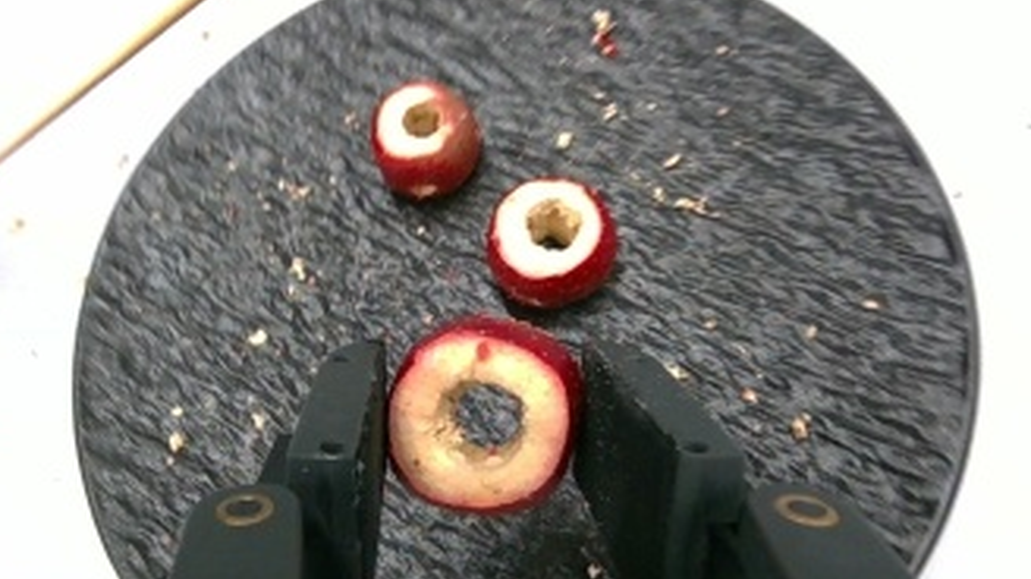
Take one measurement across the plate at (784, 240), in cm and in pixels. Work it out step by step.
Real span ≈ 20.9 cm
Opposite edges: (89, 278), (962, 253)
Span in the image = √((962 - 89)² + (278 - 253)²) = 873 px
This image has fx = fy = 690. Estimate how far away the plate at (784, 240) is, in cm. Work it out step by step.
Depth = focal length × real span / span in the image = 690 × 20.9 / 873 = 16.5 cm
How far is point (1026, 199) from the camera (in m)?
0.16
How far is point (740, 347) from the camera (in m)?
0.15
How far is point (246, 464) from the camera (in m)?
0.17
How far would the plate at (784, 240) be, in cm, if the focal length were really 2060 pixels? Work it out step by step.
Depth = focal length × real span / span in the image = 2060 × 20.9 / 873 = 49.3 cm
